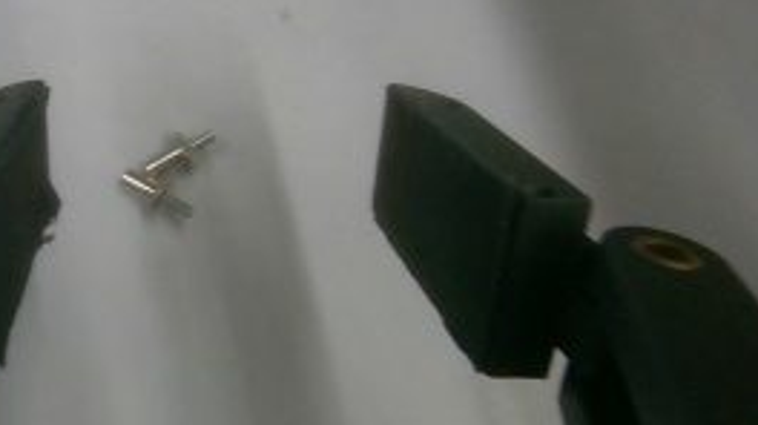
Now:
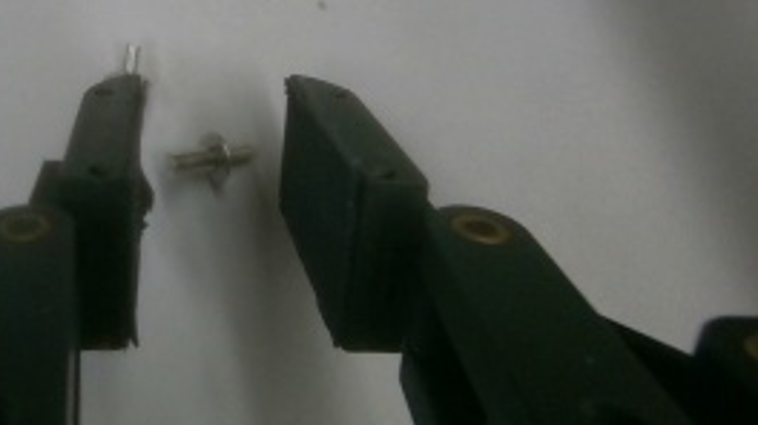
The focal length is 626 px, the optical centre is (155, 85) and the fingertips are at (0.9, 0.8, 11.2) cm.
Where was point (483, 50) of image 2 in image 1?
[410, 61]
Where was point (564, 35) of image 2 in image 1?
[472, 53]
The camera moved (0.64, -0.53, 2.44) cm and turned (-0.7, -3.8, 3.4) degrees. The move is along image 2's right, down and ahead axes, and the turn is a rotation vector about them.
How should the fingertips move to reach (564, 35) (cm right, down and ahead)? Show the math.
Match in image 1: (472, 53)
Lens distortion: small
With the camera's turn undone = (472, 53) rotated by (0.7, 3.8, -3.4) degrees = (524, 23)
Disparity in x = 524 − 564 = -40 px
Pixels from centre = 524 − 155 = 369 px
Depth = (focal length × move right − pixels from centre × move ahead) ÷ disparity = (626 × 0.64 − 369 × 2.44) ÷ (-40) = (400.64 − 900.36) ÷ (-40) = -499.72 ÷ (-40) = 12.5 cm
Right of the camera = (x − centre x) × depth ÷ focal length = (564 − 155) × 12.5 ÷ 626 = 8.2 cm
Down from the camera = (y − centre y) × depth ÷ focal length = (35 − 85) × 12.5 ÷ 626 = -1.0 cm
From the fingertips = (right, down, depth) − fingertips = (8.2, -1.0, 12.5) − (0.9, 0.8, 11.2) = (7.3, -1.8, 1.3) cm
Would closing now pinch that exact spot? no
